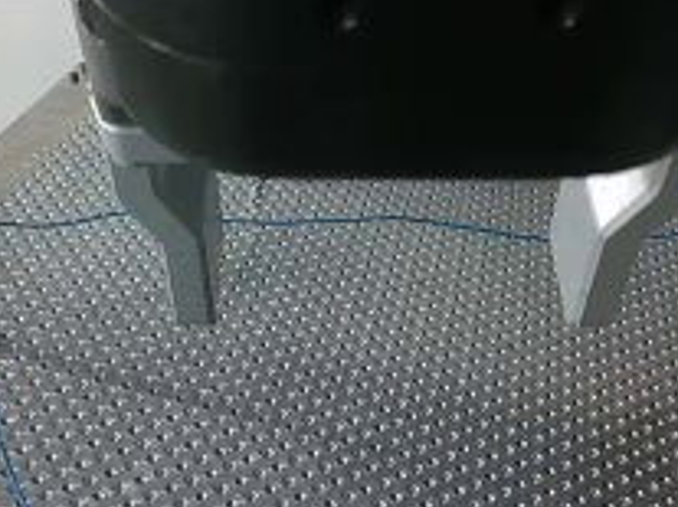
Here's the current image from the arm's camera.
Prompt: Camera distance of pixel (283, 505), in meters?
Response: 0.63 m

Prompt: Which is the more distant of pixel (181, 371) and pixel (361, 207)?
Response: pixel (361, 207)

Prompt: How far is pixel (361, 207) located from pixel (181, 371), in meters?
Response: 0.30 m

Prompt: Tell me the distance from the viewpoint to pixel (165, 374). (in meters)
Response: 0.71 m

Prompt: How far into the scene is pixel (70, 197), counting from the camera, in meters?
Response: 0.89 m

